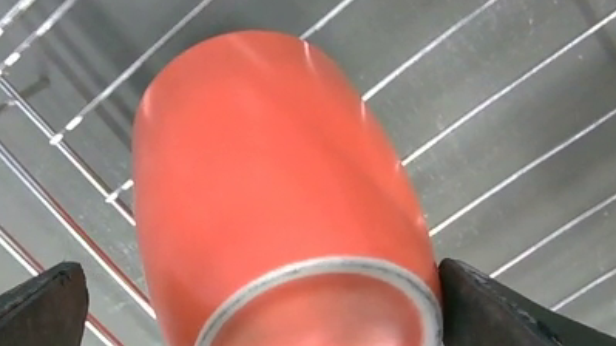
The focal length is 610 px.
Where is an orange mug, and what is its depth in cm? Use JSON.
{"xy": [286, 252], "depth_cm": 11.8}
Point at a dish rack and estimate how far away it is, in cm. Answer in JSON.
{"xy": [530, 78], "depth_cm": 23.4}
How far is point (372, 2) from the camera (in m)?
0.224
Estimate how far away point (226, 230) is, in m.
0.125
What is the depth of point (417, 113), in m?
0.239
